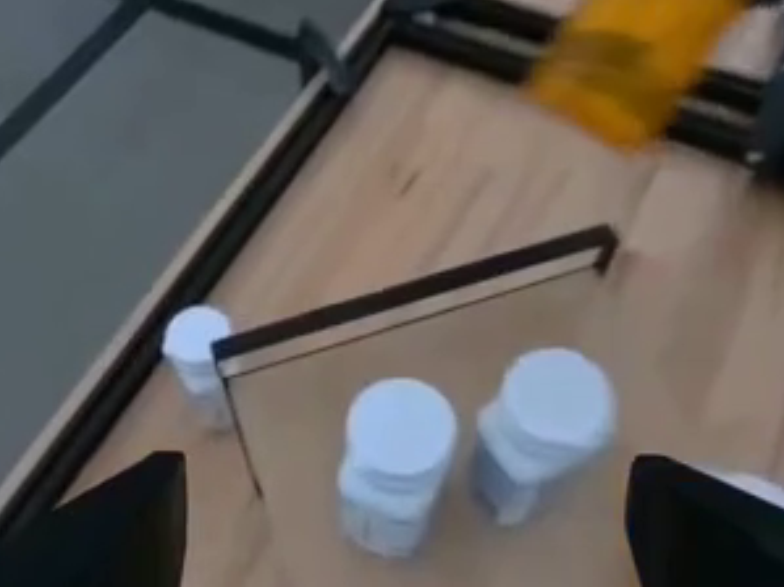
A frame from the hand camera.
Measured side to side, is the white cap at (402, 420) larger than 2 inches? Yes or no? No.
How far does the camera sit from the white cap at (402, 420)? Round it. Roughly 12 inches.
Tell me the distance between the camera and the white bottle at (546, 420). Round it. Roughly 12 inches.
